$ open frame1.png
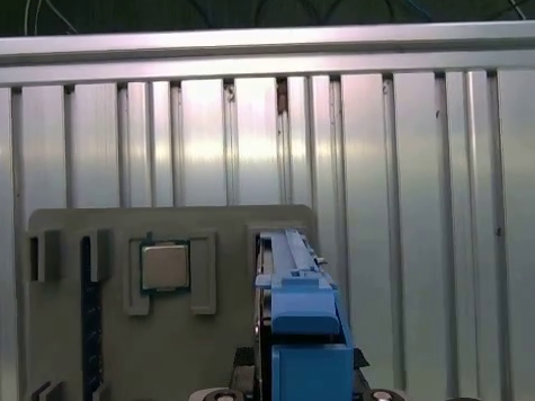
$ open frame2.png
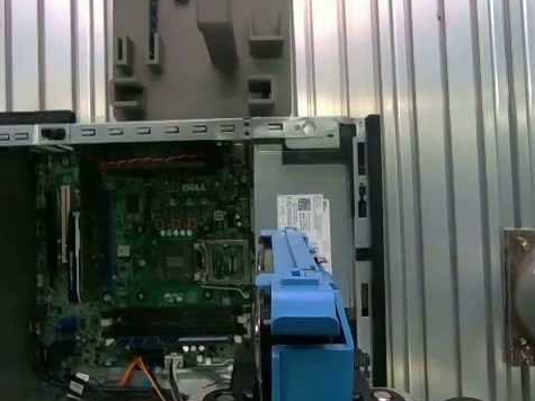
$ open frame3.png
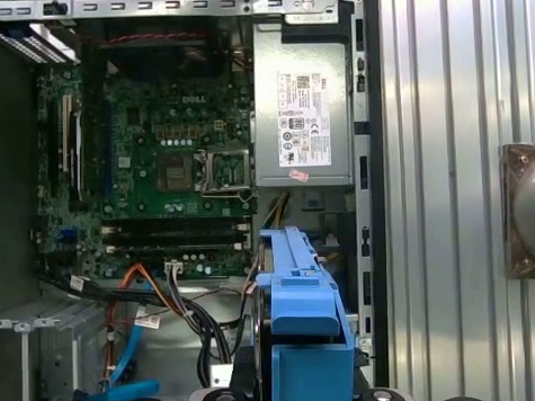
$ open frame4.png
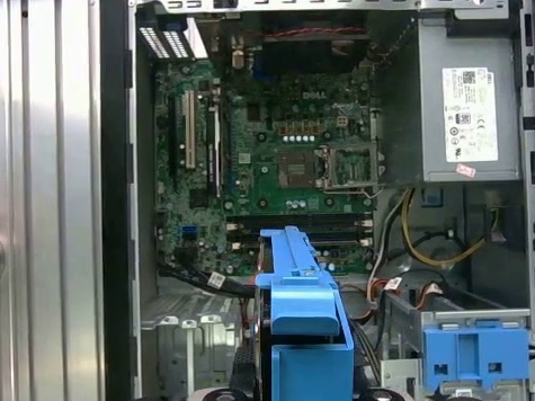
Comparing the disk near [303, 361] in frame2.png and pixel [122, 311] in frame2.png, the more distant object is pixel [122, 311] in frame2.png.
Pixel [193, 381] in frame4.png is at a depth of 14.6in.
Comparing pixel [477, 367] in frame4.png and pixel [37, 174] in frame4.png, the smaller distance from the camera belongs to pixel [477, 367] in frame4.png.
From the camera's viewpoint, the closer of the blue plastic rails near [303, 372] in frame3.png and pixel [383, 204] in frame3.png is the blue plastic rails near [303, 372] in frame3.png.
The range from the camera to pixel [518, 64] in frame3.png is 20.9in.
